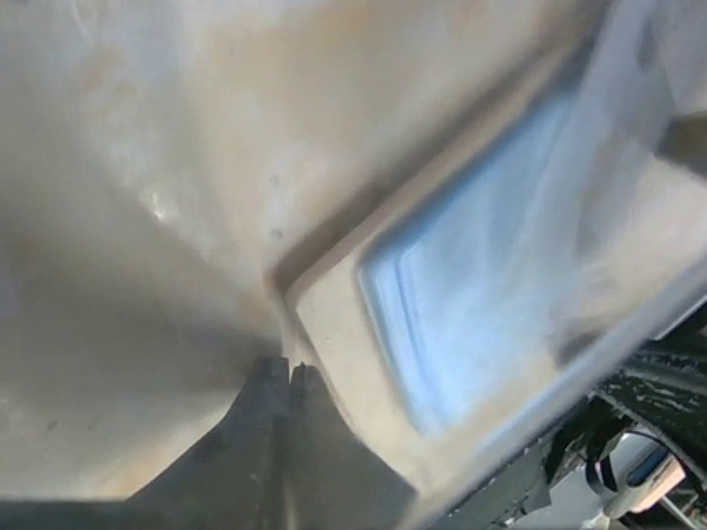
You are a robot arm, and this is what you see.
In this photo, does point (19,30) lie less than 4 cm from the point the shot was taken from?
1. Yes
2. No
2. No
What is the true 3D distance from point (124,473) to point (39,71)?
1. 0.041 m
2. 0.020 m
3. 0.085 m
3. 0.085 m
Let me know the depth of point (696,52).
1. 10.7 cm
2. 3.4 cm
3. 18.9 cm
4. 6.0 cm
3. 18.9 cm
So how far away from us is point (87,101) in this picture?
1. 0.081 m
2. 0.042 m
1. 0.081 m
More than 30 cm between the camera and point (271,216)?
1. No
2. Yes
1. No
